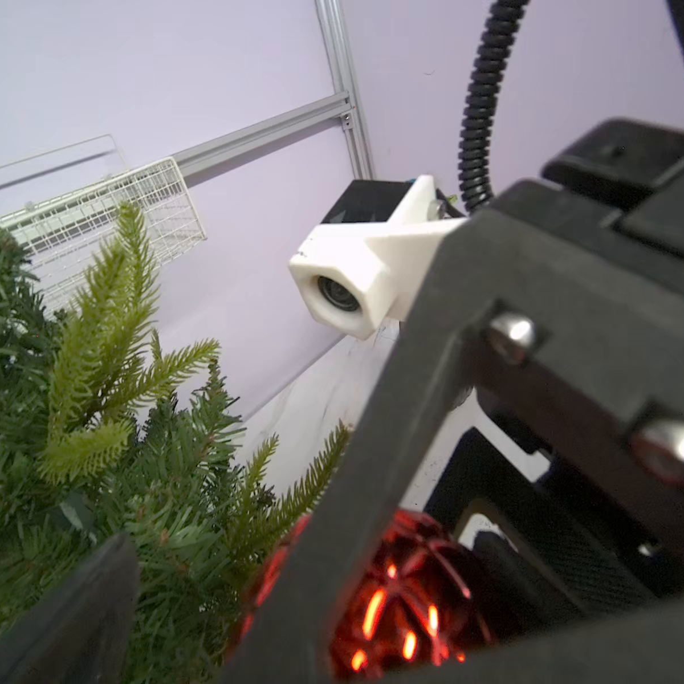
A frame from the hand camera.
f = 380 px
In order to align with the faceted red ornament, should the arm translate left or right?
Right

